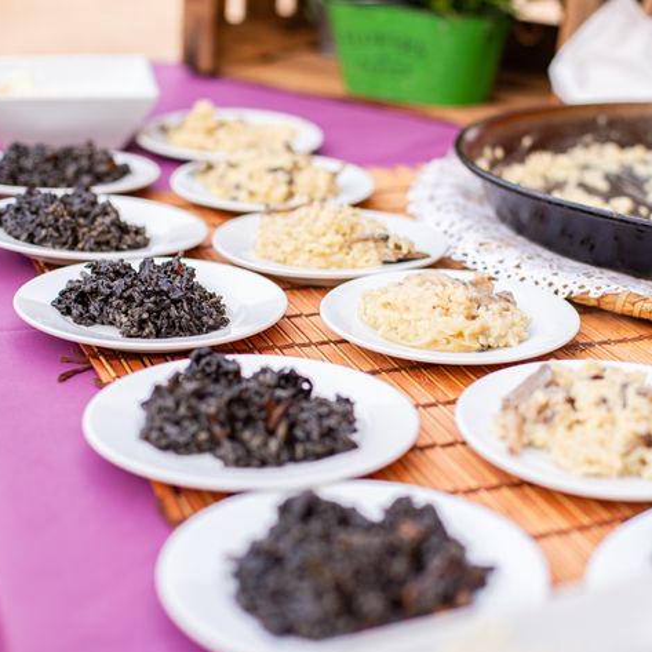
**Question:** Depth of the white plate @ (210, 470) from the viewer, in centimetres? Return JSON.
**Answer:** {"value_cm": 87.9}

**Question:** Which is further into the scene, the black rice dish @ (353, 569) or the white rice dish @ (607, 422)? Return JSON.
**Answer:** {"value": "white rice dish"}

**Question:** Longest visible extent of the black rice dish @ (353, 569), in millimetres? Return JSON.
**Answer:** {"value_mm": 115}

